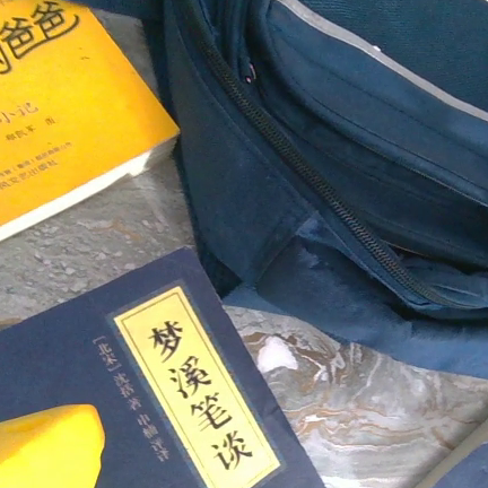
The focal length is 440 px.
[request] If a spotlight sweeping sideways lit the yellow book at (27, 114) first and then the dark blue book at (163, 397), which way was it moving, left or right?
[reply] Right
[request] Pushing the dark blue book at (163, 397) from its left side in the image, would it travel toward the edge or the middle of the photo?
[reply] The middle
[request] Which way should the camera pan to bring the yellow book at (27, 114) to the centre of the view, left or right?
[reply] Left
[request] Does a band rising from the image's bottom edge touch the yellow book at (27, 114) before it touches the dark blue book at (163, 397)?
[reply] No
